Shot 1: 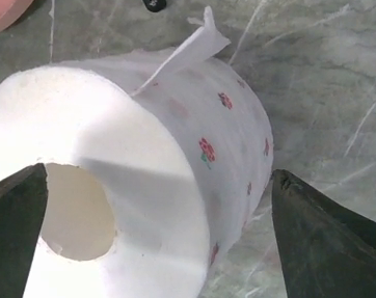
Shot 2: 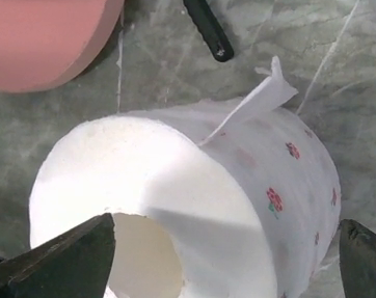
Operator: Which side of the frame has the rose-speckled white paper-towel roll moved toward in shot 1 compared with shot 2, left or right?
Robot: Left
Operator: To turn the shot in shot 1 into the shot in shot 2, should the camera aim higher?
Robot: Yes
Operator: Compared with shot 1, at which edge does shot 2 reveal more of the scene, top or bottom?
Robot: Top
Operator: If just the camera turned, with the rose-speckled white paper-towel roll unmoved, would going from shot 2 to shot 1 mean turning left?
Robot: No
